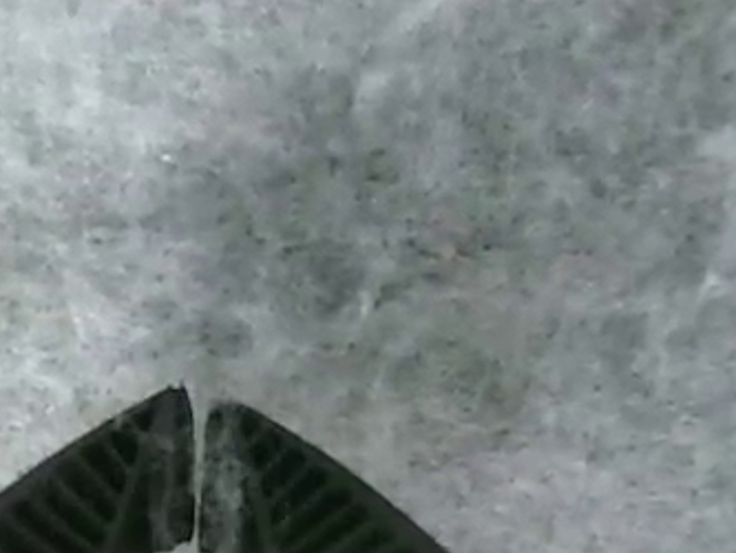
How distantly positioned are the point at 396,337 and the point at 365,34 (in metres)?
0.037

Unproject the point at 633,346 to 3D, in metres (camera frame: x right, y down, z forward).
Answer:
(0.033, 0.009, 0.131)

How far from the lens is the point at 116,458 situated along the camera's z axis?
108 mm

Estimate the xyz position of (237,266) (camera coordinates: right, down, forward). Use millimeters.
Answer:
(-16, -1, 123)

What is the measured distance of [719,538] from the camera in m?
0.140

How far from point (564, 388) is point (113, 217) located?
0.199 feet

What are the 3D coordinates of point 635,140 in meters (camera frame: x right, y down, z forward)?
(0.031, -0.016, 0.124)

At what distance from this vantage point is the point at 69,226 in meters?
0.120

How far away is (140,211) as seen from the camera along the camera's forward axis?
12.0cm

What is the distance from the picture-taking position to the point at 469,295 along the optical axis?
12.7cm

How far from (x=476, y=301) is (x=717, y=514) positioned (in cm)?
4.4

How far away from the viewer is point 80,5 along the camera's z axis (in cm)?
11.4

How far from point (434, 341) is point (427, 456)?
1.6 centimetres

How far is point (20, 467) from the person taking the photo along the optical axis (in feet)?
0.416

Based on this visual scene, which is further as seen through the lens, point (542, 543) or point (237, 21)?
point (542, 543)

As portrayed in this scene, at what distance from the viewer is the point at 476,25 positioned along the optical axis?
0.119 meters

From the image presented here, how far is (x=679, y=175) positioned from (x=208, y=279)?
0.190 ft

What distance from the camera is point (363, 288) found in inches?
4.93
